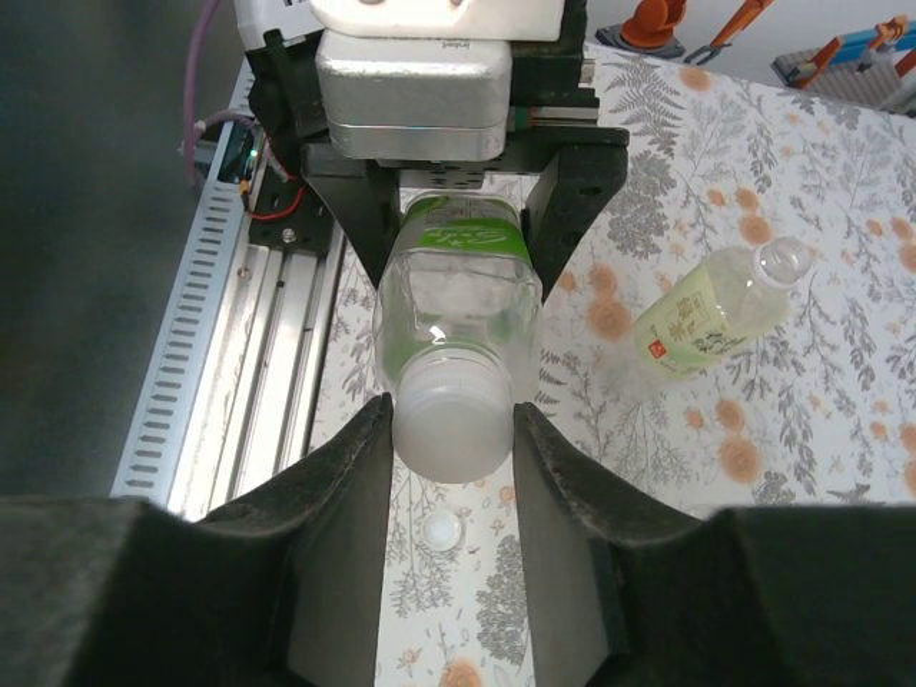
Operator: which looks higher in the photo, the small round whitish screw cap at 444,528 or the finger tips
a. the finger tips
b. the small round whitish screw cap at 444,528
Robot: a. the finger tips
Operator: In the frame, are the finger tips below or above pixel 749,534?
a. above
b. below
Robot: a. above
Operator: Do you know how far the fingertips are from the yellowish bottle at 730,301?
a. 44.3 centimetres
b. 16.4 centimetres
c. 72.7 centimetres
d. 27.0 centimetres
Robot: d. 27.0 centimetres
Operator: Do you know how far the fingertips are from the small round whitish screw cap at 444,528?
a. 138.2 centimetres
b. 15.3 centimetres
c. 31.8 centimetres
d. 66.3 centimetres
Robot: c. 31.8 centimetres
